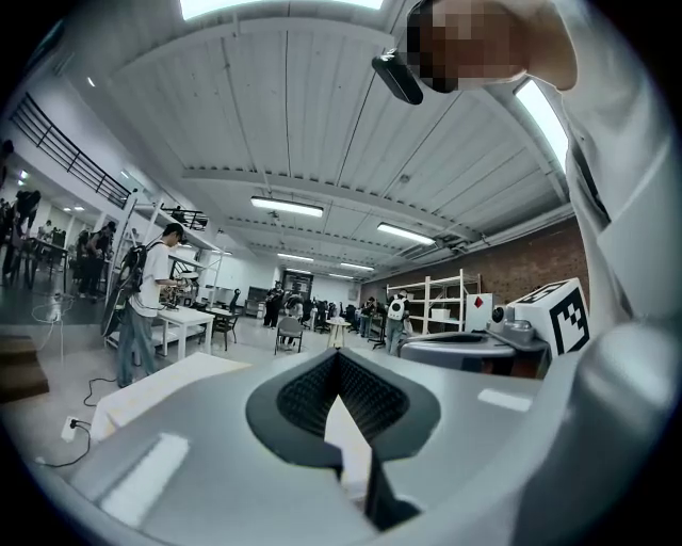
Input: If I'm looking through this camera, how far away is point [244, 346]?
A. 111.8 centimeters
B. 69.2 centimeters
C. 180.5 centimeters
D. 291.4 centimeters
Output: D
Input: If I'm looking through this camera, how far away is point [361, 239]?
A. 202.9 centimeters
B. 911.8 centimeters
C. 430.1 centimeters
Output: C
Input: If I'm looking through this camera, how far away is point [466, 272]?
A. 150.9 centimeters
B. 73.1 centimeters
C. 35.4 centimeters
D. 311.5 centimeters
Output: D
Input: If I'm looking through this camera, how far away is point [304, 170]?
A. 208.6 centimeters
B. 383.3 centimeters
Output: A
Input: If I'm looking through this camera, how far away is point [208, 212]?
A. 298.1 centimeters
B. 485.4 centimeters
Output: A
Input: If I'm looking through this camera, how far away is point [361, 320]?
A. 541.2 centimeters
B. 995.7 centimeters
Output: A
